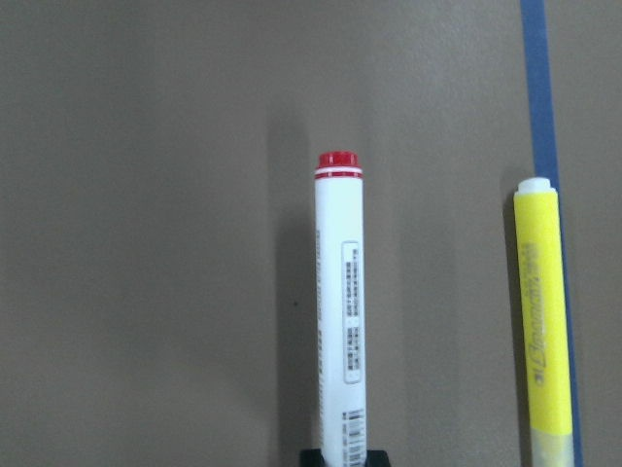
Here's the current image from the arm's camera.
**Question:** Guess how far the yellow marker seen at x=544, y=322 is from the lens.
A. 7.7 cm B. 16.9 cm
**Answer:** B. 16.9 cm

**Question:** camera to pixel x=480, y=269 longer than camera to the red pen seen at x=340, y=311?
A. Yes B. No
**Answer:** A. Yes

**Question:** Measure how far pixel x=480, y=269 and pixel x=602, y=49 are from each other.
A. 10.4 cm B. 47.6 cm C. 4.9 cm D. 22.3 cm
**Answer:** A. 10.4 cm

**Question:** need distance the red pen seen at x=340, y=311 to the yellow marker seen at x=544, y=322
A. 8.7 cm B. 17.3 cm C. 4.4 cm
**Answer:** A. 8.7 cm

